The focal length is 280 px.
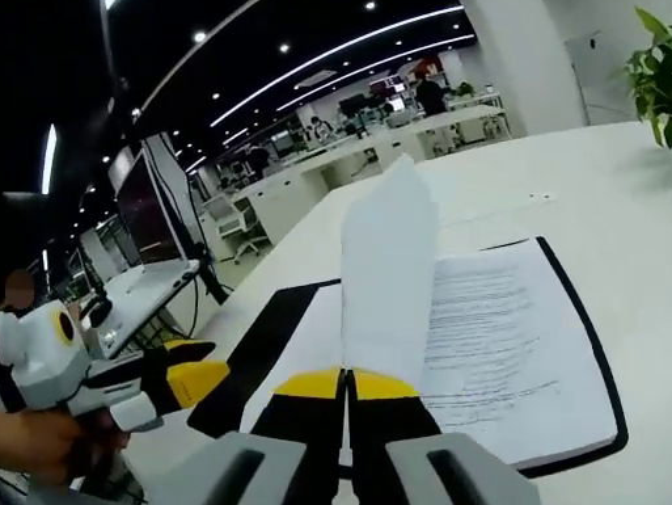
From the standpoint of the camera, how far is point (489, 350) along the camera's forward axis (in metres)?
0.219

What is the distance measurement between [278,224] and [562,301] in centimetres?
283.1

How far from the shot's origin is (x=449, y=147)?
4203 millimetres

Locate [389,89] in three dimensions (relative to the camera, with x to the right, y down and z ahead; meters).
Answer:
(0.973, -2.980, 4.386)

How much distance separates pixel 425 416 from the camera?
70 millimetres

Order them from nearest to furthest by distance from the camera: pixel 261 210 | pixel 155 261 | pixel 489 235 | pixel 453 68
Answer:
pixel 489 235 < pixel 155 261 < pixel 261 210 < pixel 453 68

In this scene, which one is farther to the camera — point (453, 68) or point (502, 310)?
point (453, 68)

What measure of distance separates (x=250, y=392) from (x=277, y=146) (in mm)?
5767

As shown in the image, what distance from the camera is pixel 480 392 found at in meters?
0.187

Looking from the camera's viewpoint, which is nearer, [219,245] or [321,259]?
[321,259]

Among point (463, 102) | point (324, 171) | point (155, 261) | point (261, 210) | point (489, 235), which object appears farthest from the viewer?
point (463, 102)

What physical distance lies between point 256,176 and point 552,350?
521.8 cm

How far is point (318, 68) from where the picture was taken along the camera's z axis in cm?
501.0

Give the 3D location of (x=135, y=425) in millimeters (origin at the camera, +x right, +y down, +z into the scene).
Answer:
(-131, 113, 118)

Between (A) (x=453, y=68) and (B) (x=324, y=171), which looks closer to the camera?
(B) (x=324, y=171)

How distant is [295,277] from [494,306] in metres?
0.400

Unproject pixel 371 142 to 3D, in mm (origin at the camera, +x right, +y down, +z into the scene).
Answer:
(323, -1014, 2396)

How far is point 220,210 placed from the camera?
10.405 feet

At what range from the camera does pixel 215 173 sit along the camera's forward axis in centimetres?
532.6

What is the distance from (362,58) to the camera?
5165mm

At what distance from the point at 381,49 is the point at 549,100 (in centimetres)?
470.4

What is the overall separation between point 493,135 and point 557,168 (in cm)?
450.4

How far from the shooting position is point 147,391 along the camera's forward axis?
0.441ft
